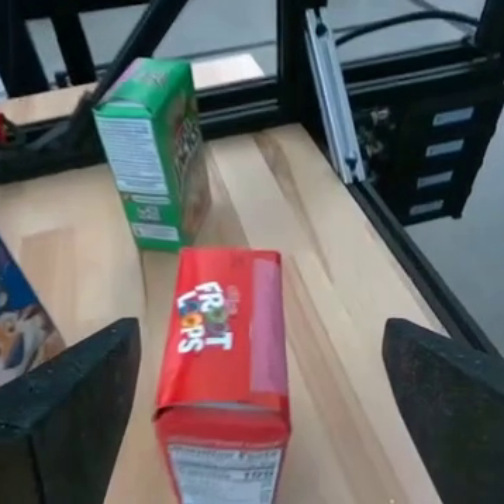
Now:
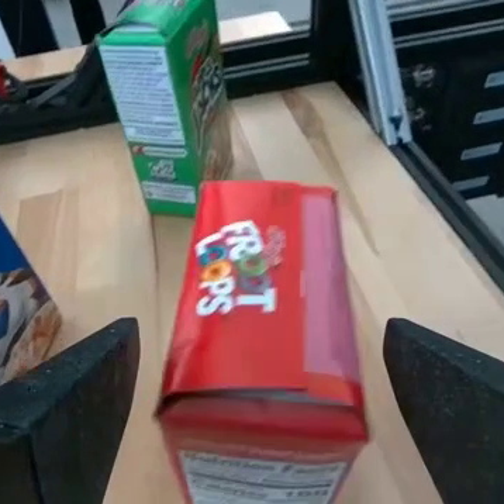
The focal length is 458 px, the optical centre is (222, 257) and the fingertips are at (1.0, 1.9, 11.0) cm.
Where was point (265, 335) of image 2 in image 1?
[224, 366]
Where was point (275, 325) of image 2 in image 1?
[231, 359]
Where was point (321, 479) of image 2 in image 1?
[267, 462]
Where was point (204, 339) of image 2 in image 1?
[184, 370]
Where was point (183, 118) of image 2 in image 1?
[166, 174]
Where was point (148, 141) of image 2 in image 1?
[136, 191]
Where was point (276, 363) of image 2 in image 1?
[231, 385]
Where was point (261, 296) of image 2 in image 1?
[222, 338]
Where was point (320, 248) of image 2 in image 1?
[265, 301]
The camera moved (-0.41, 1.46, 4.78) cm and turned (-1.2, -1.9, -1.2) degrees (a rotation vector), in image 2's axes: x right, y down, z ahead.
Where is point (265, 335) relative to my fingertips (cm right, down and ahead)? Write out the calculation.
Match in image 1: (224, 366)
Lens distortion: small
With the camera's turn undone = (224, 366) rotated by (1.2, 1.9, 1.2) degrees = (237, 356)
Parallax in x = 237 - 265 = -28 px
Pixels from centre = 237 - 222 = 15 px
Depth = (focal length * move right - pixels from centre * move ahead) / parallax = (458 * (-0.41) - 15 * 4.78) / (-28) = (-187.78 - 71.7) / (-28) = -259.48 / (-28) = 9.3 cm
Right of the camera = (x - centre x) * depth / focal length = (265 - 222) * 9.3 / 458 = 0.9 cm
Down from the camera = (y - centre y) * depth / focal length = (335 - 257) * 9.3 / 458 = 1.6 cm
Offset = (right, down, depth) - fingertips = (0.9, 1.6, 9.3) - (1.0, 1.9, 11.0) = (-0.1, -0.3, -1.7) cm
Between the fingers? yes
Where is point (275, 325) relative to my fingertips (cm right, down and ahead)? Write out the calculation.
Match in image 1: (231, 359)
Lens distortion: small
With the camera's turn undone = (231, 359) rotated by (1.2, 1.9, 1.2) degrees = (244, 349)
Parallax in x = 244 - 275 = -31 px
Pixels from centre = 244 - 222 = 22 px
Depth = (focal length * move right - pixels from centre * move ahead) / parallax = (458 * (-0.41) - 22 * 4.78) / (-31) = (-187.78 - 105.16) / (-31) = -292.94 / (-31) = 9.4 cm
Right of the camera = (x - centre x) * depth / focal length = (275 - 222) * 9.4 / 458 = 1.1 cm
Down from the camera = (y - centre y) * depth / focal length = (325 - 257) * 9.4 / 458 = 1.4 cm
Offset = (right, down, depth) - fingertips = (1.1, 1.4, 9.4) - (1.0, 1.9, 11.0) = (0.1, -0.5, -1.6) cm
Between the fingers? yes
